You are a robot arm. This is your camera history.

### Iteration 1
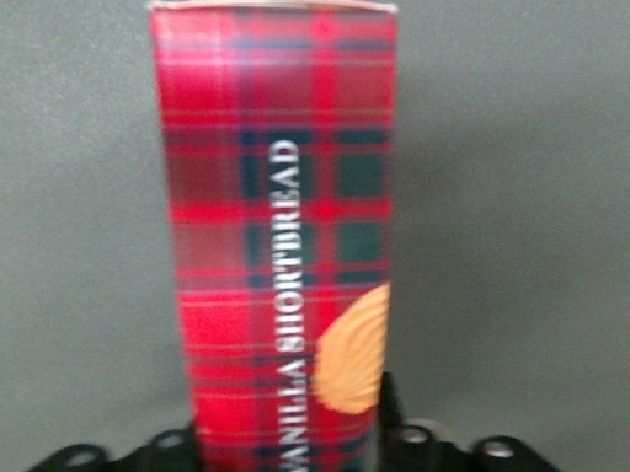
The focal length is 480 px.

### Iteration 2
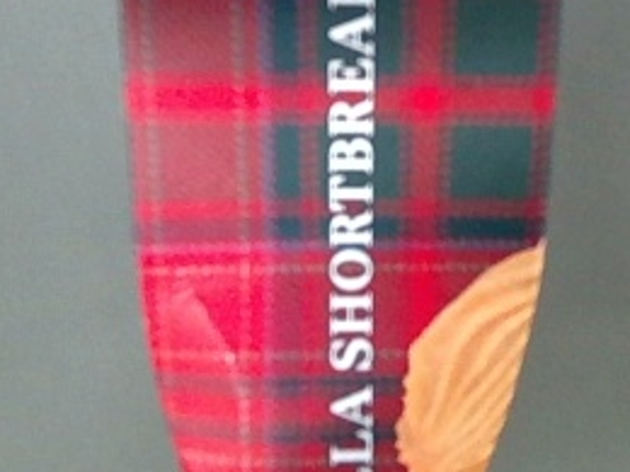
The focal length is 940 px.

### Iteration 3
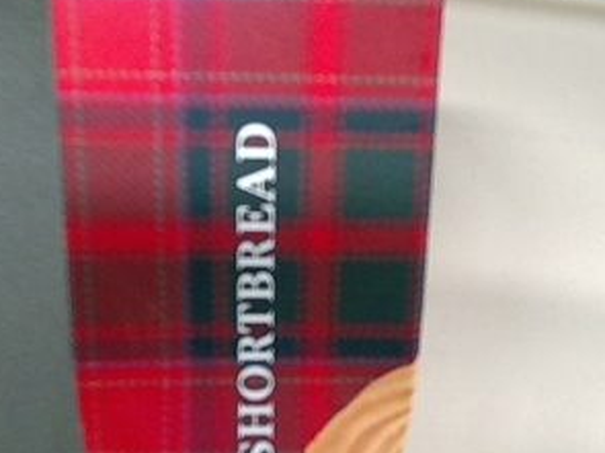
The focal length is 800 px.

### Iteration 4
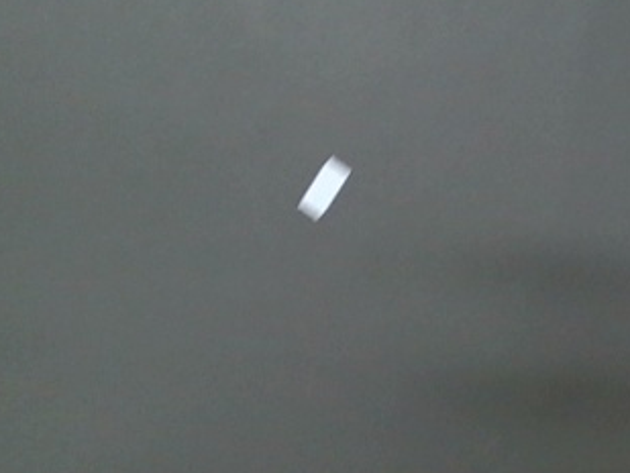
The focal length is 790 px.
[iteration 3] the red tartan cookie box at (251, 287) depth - 85 mm.
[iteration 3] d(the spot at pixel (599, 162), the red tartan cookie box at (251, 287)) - 249 mm.
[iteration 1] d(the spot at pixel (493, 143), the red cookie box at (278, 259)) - 122 mm.
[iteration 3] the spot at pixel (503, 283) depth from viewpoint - 300 mm.
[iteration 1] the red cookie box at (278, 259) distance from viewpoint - 100 mm.
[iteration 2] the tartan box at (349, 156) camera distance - 88 mm.
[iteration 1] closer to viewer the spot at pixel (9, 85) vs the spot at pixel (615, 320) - The spot at pixel (9, 85).
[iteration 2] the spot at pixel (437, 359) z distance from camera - 94 mm.
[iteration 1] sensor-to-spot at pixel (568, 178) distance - 190 mm.
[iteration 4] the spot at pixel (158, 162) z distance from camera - 583 mm.
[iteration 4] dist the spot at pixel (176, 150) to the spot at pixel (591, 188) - 290 mm.
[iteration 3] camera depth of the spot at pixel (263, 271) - 85 mm.
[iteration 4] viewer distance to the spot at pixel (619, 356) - 553 mm.
